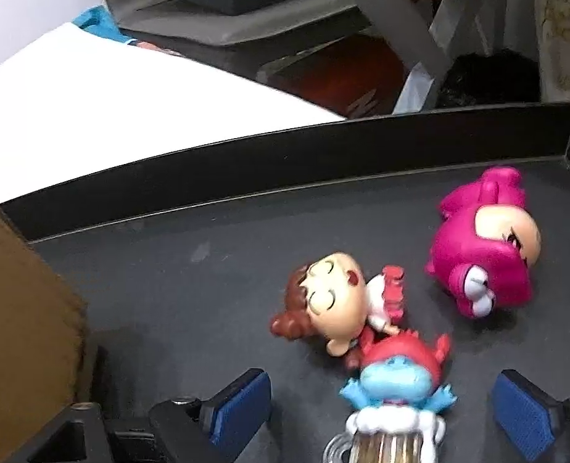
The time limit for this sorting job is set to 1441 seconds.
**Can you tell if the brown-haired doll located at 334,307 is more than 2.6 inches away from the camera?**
Yes

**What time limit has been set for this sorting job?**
1441 seconds.

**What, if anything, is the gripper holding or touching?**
Nothing that can be seen.

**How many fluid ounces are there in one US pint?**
One US pint contains 16 US fluid ounces.

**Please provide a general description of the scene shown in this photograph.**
Several small, colourful toy figures are on a dark grey surface with a raised black edge. Two blue-padded gripper fingers reach in from the bottom of the view, and part of a brown box-like object is visible at the left. Beyond the black edge are a bright white area and some cluttered items.

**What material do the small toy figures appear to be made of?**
The figures appear to be made of moulded plastic or a similar material.

